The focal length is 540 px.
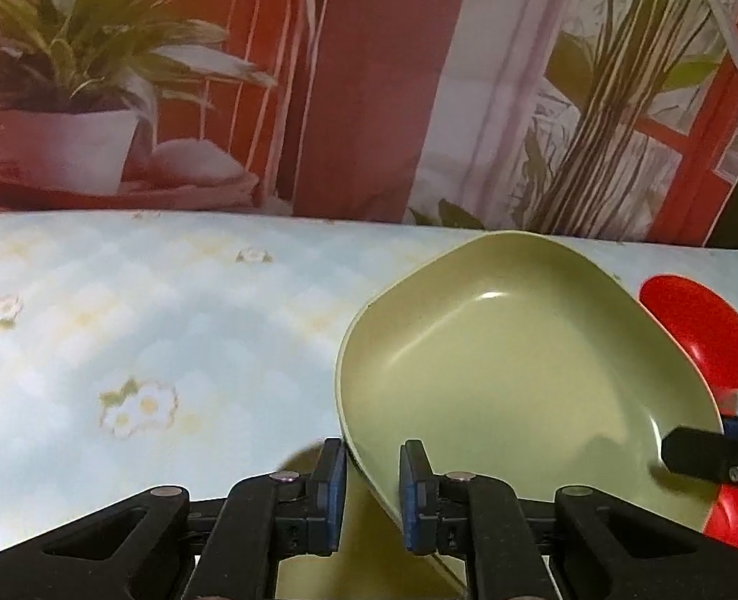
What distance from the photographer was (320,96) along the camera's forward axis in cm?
44.2

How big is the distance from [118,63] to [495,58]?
32.1 cm

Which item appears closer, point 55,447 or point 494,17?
point 55,447

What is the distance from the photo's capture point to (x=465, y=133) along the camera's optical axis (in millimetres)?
480

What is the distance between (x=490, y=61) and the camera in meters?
0.430

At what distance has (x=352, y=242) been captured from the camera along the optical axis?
1.394ft

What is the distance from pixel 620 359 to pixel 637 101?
14.36 inches

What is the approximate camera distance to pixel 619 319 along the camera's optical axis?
0.214 meters

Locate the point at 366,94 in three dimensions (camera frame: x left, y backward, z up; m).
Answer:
(0.003, -0.445, 0.178)

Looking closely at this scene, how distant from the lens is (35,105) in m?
0.390

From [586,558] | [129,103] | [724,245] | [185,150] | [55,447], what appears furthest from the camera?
[724,245]

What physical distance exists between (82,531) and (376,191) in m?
0.471

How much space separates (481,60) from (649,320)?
31.1cm

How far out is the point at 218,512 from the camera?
9.1cm

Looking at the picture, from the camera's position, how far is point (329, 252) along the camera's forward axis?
1.344ft

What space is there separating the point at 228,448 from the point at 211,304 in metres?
0.110

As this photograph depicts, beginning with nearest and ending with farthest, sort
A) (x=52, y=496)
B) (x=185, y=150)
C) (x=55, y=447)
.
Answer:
1. (x=52, y=496)
2. (x=55, y=447)
3. (x=185, y=150)

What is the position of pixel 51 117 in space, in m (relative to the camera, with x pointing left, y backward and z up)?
(0.283, -0.401, 0.166)

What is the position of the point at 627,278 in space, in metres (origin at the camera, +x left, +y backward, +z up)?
(-0.243, -0.465, 0.022)

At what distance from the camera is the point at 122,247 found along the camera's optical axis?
1.221 ft

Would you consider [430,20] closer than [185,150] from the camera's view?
Yes

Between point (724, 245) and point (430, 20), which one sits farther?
point (724, 245)

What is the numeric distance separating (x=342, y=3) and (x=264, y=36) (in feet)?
0.223
